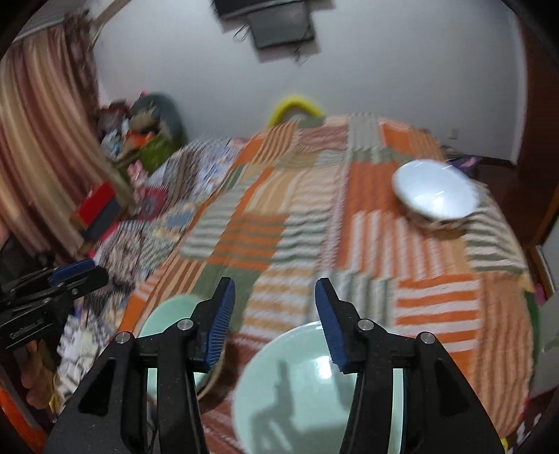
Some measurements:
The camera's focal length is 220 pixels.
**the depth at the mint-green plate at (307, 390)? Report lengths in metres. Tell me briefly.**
0.178 meters or so.

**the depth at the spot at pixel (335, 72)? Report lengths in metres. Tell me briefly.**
1.081 meters or so.

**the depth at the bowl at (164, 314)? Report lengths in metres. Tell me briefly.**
0.268 meters or so.

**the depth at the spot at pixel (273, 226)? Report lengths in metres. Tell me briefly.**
0.371 meters or so.

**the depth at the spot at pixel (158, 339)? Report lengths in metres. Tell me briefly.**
0.068 meters or so.

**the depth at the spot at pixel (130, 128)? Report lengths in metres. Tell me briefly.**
1.328 meters or so.

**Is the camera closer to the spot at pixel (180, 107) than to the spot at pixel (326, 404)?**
no

